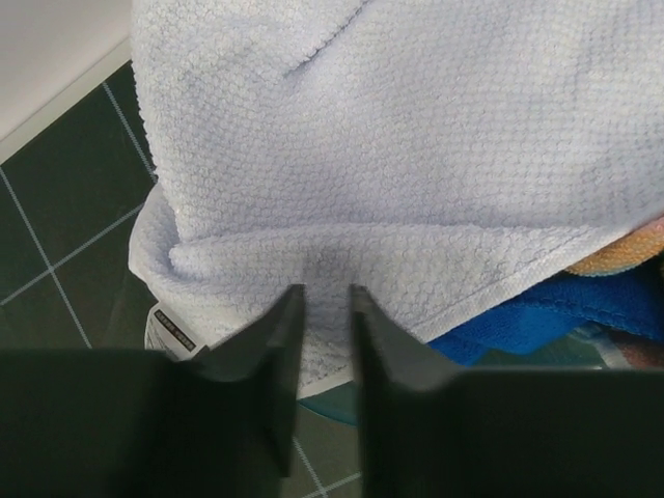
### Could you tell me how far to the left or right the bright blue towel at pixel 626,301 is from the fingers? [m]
right: 0.105 meters

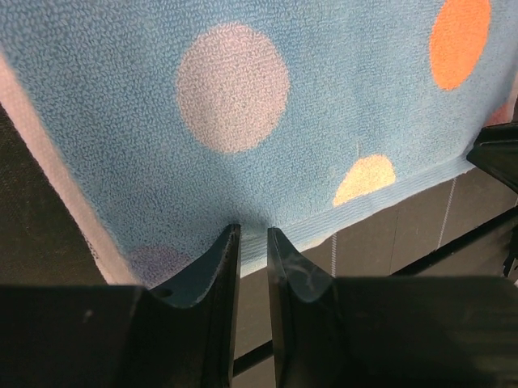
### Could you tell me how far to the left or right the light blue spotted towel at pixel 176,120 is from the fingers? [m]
left: 0.027 meters

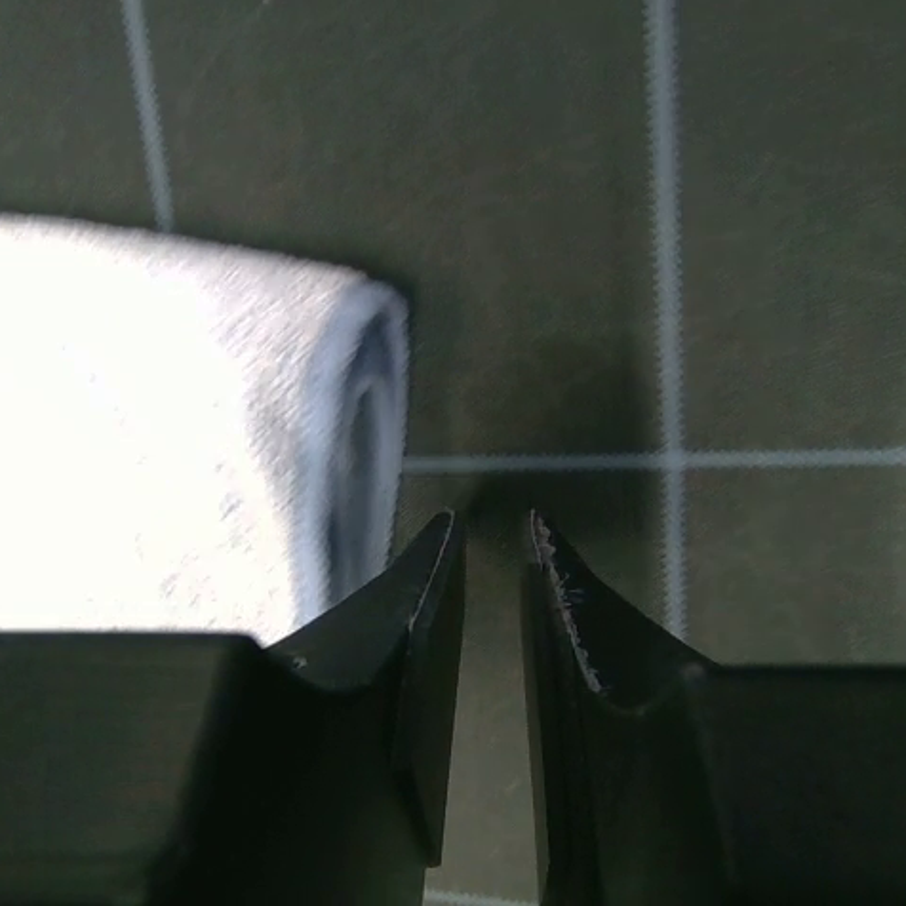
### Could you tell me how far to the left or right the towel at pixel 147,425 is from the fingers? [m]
left: 0.066 meters

